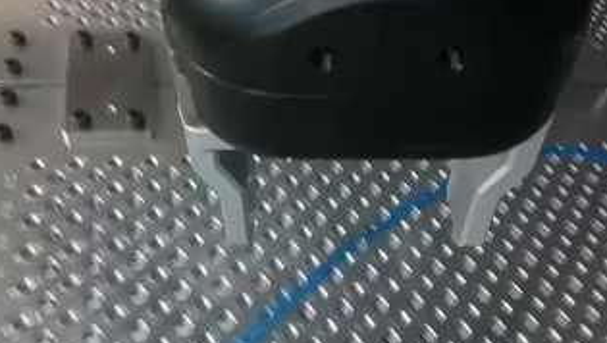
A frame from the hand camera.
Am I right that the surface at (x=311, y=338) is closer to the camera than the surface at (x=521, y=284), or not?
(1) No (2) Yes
(2) Yes

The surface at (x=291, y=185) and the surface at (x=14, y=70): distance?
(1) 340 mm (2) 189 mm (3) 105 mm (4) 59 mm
(2) 189 mm

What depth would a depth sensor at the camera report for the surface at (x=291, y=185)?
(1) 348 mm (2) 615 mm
(1) 348 mm

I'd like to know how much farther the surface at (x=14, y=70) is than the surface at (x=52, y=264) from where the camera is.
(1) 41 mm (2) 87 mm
(2) 87 mm

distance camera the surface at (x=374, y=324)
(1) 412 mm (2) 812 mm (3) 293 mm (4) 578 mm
(3) 293 mm

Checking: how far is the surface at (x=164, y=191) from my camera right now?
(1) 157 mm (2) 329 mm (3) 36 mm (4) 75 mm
(2) 329 mm

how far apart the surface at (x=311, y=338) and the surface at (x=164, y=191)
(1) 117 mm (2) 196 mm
(1) 117 mm

